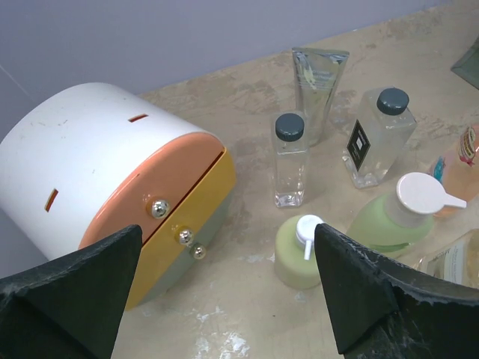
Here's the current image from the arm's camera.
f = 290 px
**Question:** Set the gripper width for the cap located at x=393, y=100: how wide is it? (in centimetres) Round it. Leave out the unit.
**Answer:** 4

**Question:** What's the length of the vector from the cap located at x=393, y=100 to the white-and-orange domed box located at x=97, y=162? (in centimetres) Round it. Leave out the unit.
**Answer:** 34

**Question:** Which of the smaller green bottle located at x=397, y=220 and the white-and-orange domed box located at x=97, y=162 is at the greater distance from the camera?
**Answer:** smaller green bottle

